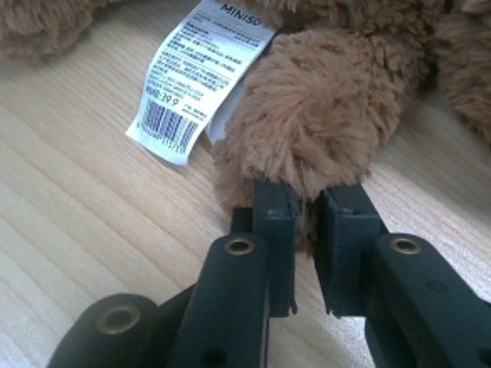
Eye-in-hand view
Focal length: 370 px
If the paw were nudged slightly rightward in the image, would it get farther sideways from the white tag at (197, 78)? yes
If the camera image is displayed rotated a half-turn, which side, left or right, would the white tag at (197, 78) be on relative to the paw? right
